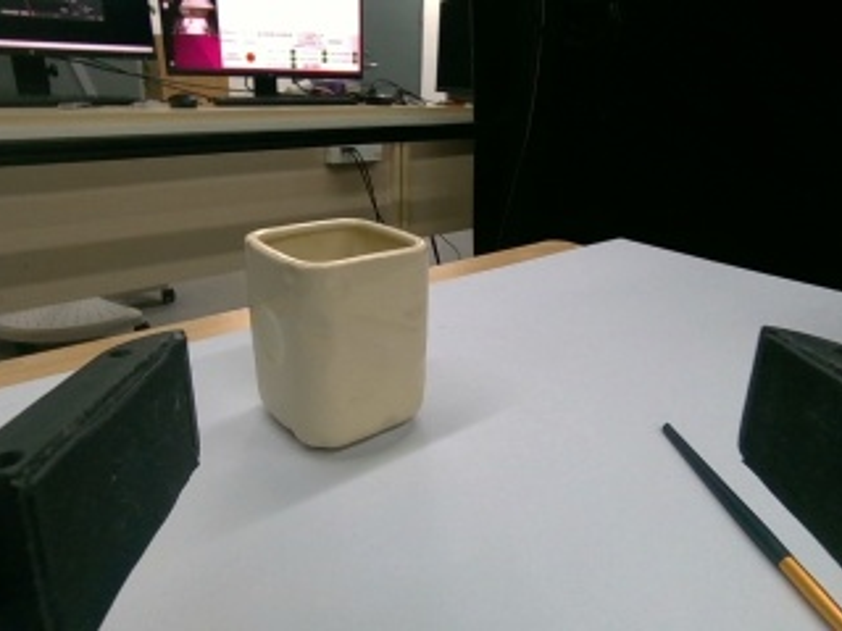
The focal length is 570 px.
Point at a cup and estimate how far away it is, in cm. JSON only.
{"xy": [338, 269], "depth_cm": 26.8}
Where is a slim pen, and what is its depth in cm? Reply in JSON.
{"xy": [809, 587], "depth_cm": 22.3}
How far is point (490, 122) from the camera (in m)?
1.588
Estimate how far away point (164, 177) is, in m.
1.369
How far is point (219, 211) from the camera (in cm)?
147.9
